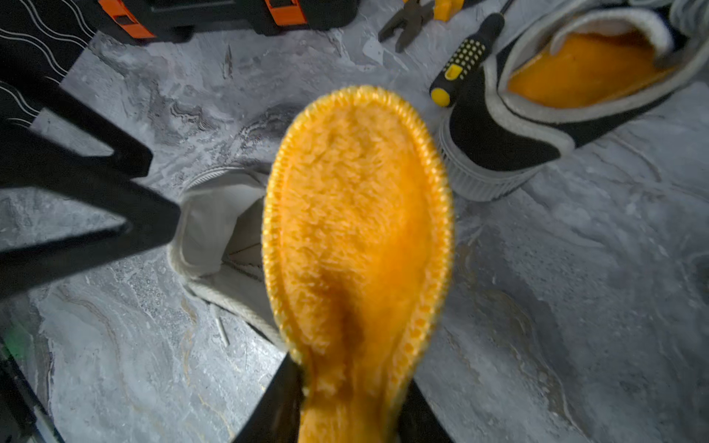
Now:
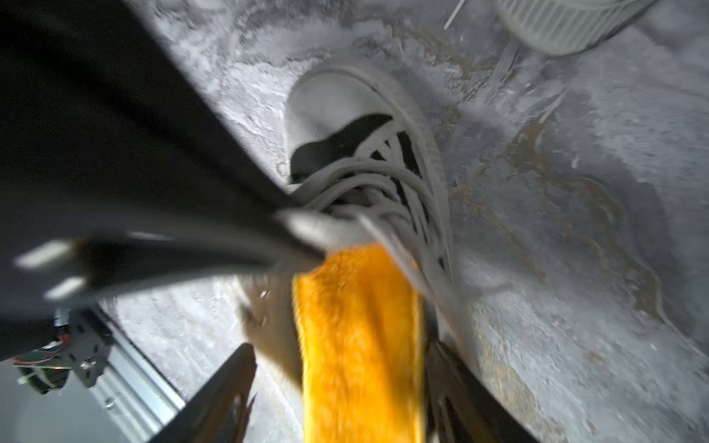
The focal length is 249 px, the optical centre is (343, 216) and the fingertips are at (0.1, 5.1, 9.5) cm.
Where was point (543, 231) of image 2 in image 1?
[475, 334]
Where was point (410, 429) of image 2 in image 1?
out of view
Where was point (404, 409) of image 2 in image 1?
out of view
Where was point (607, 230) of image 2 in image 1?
[522, 337]
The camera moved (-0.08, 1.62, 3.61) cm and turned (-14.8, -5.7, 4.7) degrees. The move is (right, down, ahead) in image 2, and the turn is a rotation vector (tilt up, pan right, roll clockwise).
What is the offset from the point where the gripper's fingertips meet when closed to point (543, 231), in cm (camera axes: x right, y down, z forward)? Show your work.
Match in image 1: (475, 334)
Lens distortion: small
Corrected for the turn = (475, 334) rotated by (14.8, 5.7, -4.7) degrees = (503, 255)
Parallax in x = 503 - 543 = -40 px
Pixels from centre = 503 - 343 = 160 px
Depth = (focal length * move right - pixels from centre * move ahead) / parallax = (249 * (-0.08) - 160 * 3.61) / (-40) = (-19.92 - 577.6) / (-40) = -597.52 / (-40) = 14.9 cm
Right of the camera = (x - centre x) * depth / focal length = (543 - 343) * 14.9 / 249 = 12.0 cm
Down from the camera = (y - centre y) * depth / focal length = (231 - 216) * 14.9 / 249 = 0.9 cm
Offset = (right, down, depth) - fingertips = (12.0, 0.9, 14.9) - (0.1, 5.1, 9.5) = (11.9, -4.2, 5.4) cm
Is that point where the fingertips would close? no
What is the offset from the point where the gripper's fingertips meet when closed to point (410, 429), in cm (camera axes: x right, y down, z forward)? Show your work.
Match in image 1: out of view, so can't triangulate
Estimated depth: about 9.5 cm
Right of the camera: about 2.6 cm
Down from the camera: about 7.6 cm
Offset = (right, down, depth) - fingertips = (2.6, 7.6, 9.5) - (0.1, 5.1, 9.5) = (2.5, 2.5, 0.0) cm
Is that point where the fingertips would close? no
